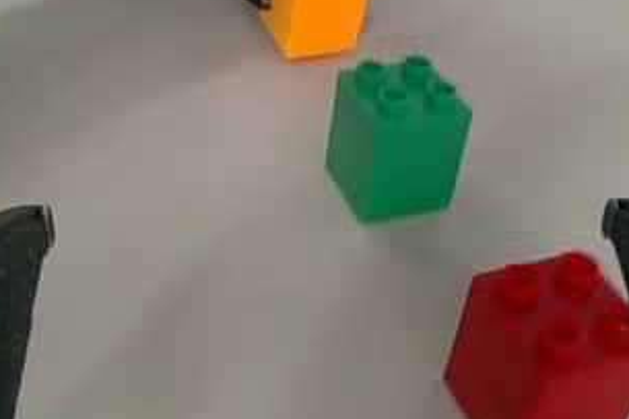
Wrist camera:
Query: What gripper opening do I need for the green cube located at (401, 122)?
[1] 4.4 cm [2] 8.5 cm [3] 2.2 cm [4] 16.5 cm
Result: [1]
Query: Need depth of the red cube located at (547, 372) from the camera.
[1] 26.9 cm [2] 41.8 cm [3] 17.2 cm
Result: [3]
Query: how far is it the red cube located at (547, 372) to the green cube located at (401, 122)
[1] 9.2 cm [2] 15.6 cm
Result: [1]
